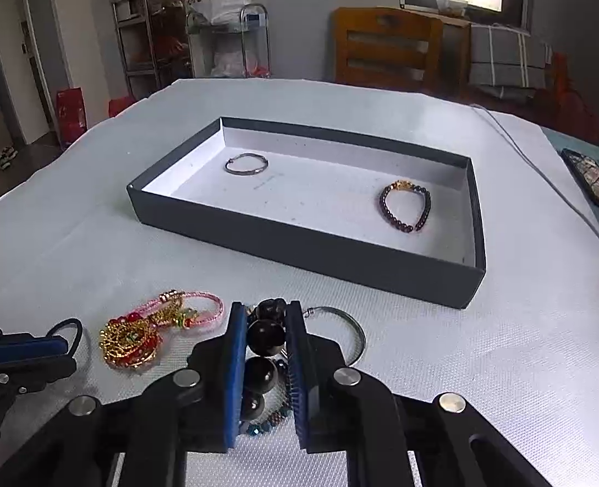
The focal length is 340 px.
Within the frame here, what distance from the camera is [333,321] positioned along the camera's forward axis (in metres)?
0.221

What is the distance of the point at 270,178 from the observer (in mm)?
348

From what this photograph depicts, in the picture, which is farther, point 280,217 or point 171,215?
point 280,217

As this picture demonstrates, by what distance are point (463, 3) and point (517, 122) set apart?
80.9 cm

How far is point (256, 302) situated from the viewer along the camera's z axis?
23.2 cm

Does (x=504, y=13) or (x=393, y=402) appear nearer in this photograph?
(x=393, y=402)

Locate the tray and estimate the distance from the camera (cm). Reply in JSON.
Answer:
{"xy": [311, 250], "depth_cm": 23.6}

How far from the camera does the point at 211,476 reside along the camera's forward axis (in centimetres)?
14.2

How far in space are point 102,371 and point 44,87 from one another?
277.2 cm

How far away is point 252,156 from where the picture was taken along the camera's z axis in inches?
15.15

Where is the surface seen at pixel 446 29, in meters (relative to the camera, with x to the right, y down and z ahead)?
(0.547, -0.745, 0.946)

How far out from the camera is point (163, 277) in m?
0.247

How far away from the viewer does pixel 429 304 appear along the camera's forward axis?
0.230 m

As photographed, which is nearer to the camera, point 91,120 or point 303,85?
point 303,85

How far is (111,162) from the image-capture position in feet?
1.300

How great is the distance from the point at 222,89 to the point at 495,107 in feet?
3.096

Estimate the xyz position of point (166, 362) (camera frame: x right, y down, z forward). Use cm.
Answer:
(-8.2, 7.6, 19.3)

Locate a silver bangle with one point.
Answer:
(341, 324)

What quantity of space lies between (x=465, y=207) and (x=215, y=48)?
55.10 inches
